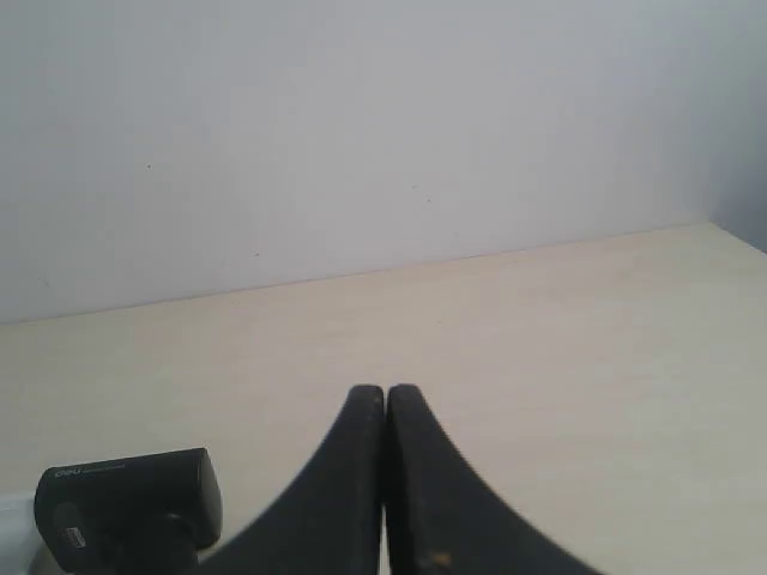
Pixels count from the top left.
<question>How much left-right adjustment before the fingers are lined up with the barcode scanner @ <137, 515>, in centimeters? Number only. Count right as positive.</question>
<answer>-13.7</answer>
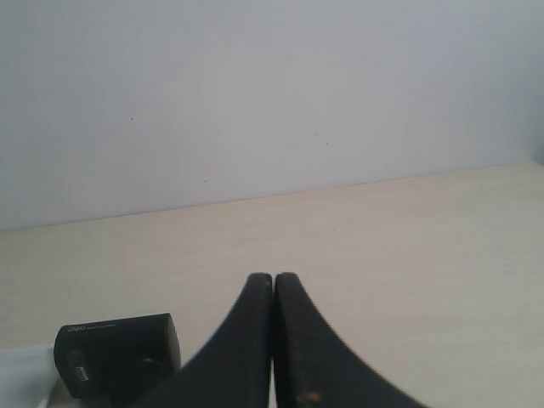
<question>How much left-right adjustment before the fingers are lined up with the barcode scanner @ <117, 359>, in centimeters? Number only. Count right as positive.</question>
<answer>-12.3</answer>
